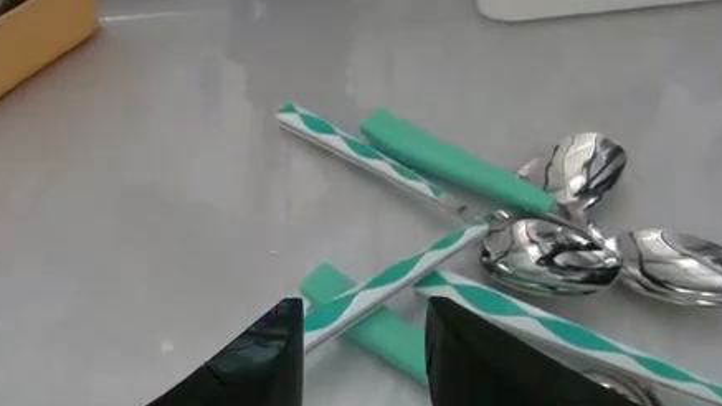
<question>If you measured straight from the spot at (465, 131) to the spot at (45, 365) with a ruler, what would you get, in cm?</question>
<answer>24.9 centimetres.</answer>
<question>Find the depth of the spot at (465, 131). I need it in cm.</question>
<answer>31.7 centimetres.</answer>
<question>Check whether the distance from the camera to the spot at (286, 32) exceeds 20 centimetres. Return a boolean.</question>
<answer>True</answer>
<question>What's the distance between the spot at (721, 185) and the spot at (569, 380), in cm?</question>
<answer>25.4 centimetres.</answer>
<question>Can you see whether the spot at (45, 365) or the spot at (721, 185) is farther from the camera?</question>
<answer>The spot at (721, 185).</answer>
